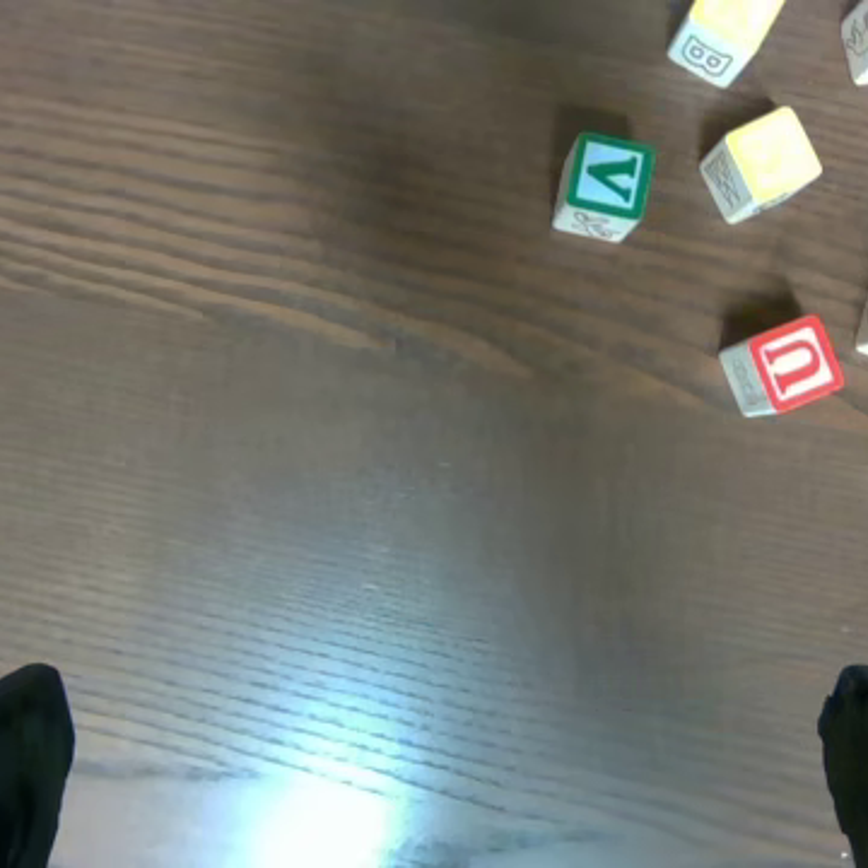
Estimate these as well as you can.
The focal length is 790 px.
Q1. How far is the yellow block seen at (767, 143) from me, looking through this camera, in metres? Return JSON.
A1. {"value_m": 0.300}

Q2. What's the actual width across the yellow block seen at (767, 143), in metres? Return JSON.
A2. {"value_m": 0.029}

